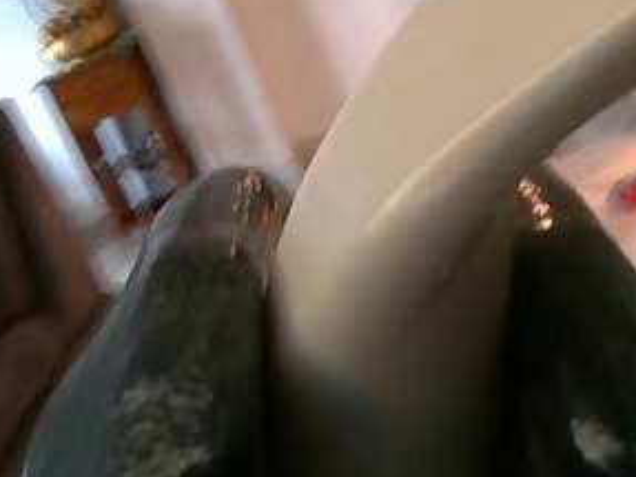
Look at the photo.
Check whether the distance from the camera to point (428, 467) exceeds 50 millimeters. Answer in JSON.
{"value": true}
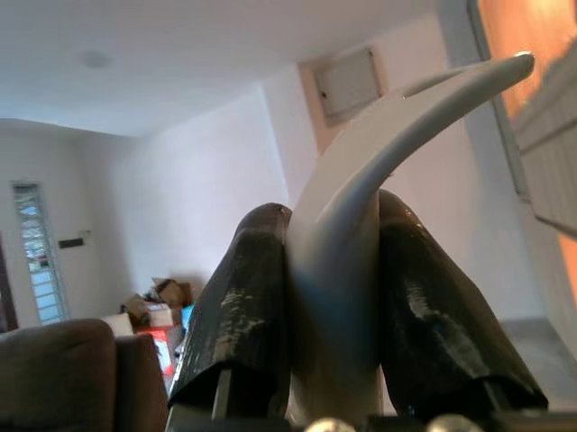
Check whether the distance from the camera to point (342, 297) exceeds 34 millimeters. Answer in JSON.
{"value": true}
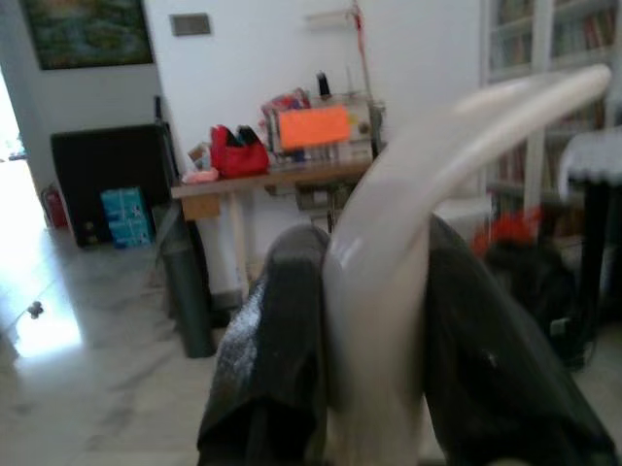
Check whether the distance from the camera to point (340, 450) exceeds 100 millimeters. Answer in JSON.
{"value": false}
